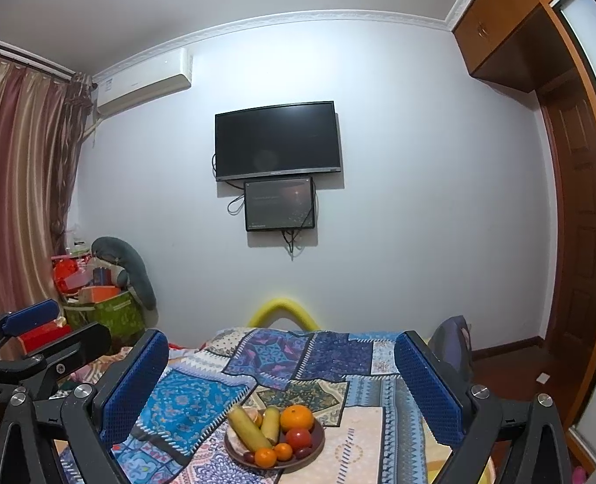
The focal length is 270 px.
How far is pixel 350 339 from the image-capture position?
2.683 feet

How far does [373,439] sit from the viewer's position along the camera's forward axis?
408 mm

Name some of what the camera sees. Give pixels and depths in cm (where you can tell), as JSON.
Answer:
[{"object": "patchwork cloth", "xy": [358, 450], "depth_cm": 38.4}, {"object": "curtains", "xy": [3, 188]}, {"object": "red tomato", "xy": [299, 438], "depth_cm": 38.6}]

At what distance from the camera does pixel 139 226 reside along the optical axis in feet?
5.453

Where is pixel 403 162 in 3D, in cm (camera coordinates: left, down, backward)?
(-63.5, -48.0, -149.4)

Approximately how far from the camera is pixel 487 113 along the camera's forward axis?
1.405 m

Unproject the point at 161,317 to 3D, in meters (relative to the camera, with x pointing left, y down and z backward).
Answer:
(0.958, 0.526, -1.689)

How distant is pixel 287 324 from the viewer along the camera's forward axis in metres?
1.602

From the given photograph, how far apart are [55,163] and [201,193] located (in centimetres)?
126.7

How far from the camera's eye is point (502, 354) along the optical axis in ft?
4.900

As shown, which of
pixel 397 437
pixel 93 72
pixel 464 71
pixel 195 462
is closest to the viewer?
pixel 195 462

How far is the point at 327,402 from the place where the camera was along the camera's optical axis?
1.820 feet

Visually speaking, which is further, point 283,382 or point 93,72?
point 93,72

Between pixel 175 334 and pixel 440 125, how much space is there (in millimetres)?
2281

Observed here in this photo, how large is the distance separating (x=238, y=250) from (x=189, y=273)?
0.372 m

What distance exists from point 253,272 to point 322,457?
4.271 feet

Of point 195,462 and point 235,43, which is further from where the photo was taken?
point 235,43

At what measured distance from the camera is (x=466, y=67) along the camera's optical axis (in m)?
1.388
